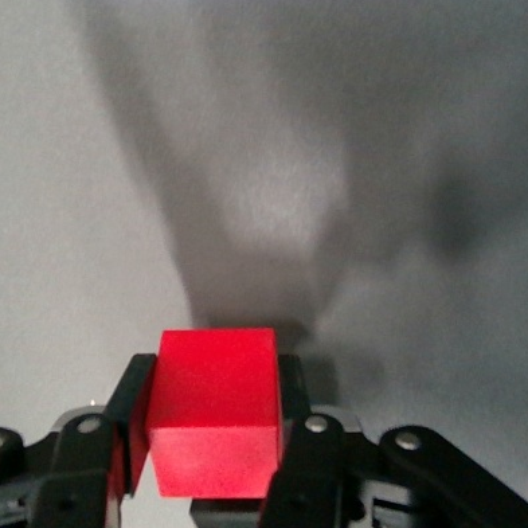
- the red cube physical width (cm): 3.4
